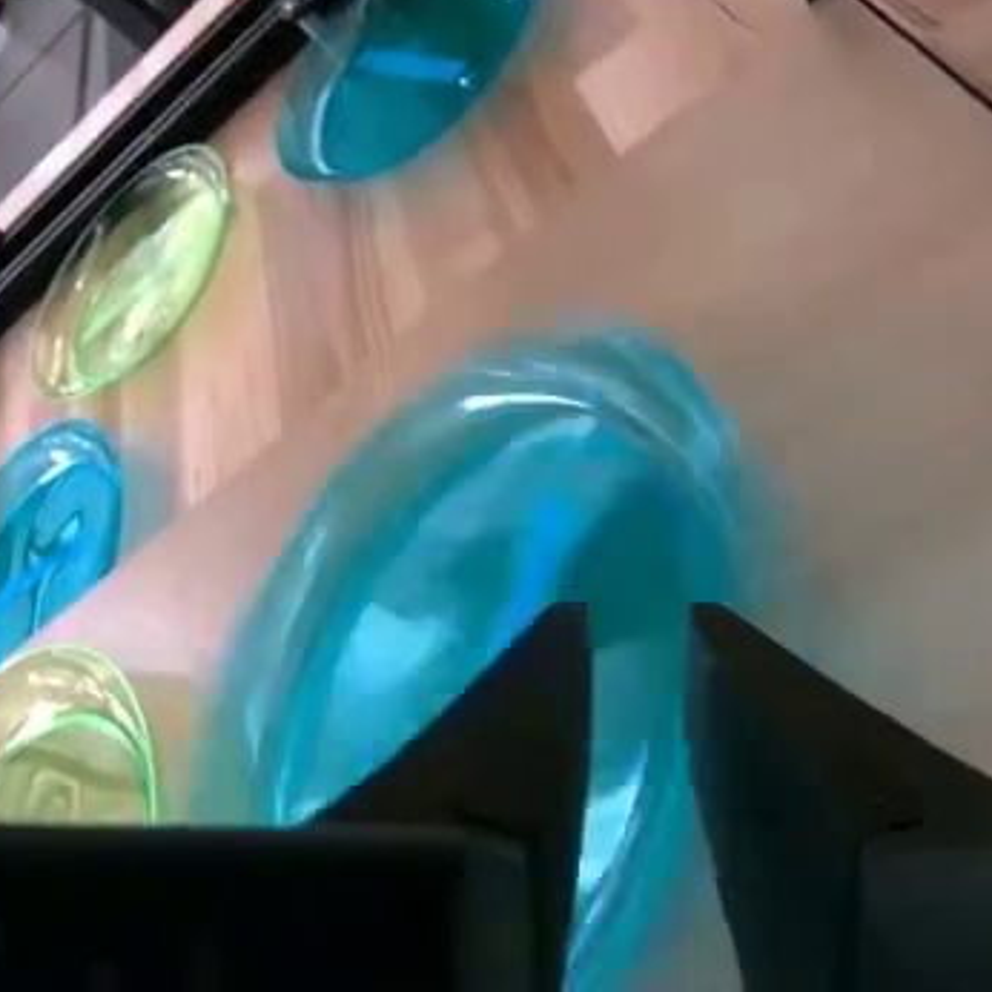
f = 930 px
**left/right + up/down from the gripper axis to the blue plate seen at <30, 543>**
The in-plane displacement from the gripper axis to the blue plate seen at <30, 543> amounts to 0.267 m to the left and 0.123 m down.

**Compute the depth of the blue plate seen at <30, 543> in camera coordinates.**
Depth: 0.443 m.

